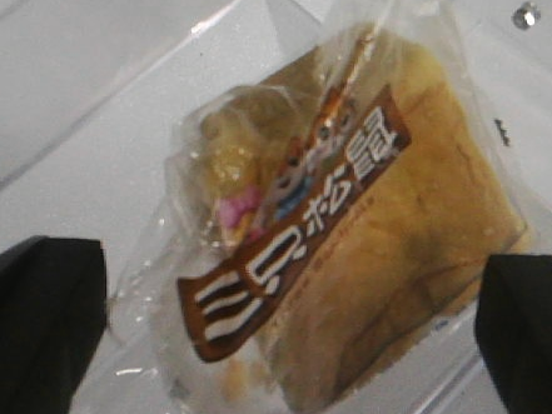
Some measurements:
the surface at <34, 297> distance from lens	3.7 in
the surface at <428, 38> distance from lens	6.8 in
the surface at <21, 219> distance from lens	13.1 in
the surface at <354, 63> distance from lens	5.6 in
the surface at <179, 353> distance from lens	6.0 in
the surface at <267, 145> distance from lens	5.4 in
